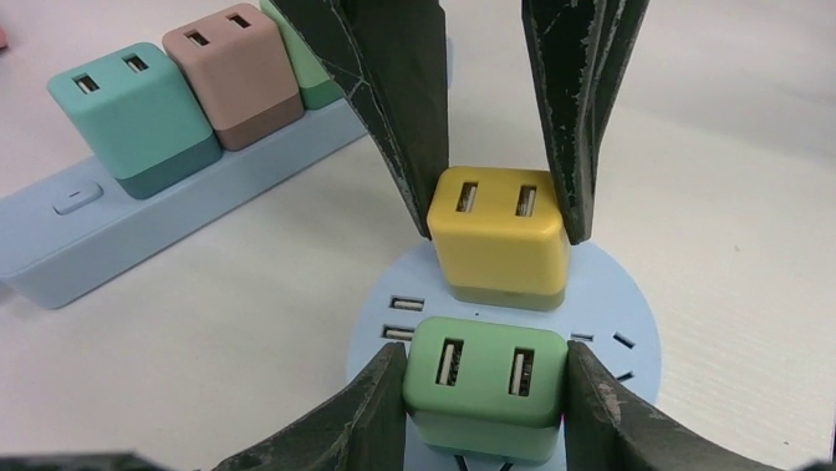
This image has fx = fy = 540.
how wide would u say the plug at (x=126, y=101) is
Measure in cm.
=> 4.1 centimetres
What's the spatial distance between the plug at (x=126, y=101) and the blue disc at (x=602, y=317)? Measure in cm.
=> 18.6 centimetres
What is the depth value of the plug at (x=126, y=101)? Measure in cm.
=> 19.0 centimetres
